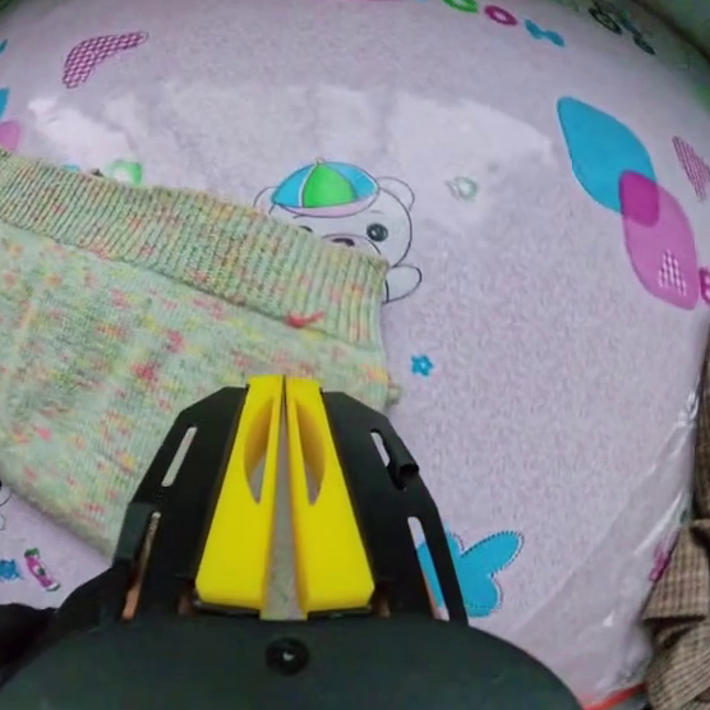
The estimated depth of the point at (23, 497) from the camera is 16 cm.
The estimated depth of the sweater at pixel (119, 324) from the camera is 18 cm.
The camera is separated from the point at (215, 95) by 22 cm.
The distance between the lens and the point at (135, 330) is 18 cm.
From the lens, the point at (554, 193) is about 24 cm away.
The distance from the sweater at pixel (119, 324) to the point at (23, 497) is 15 cm.
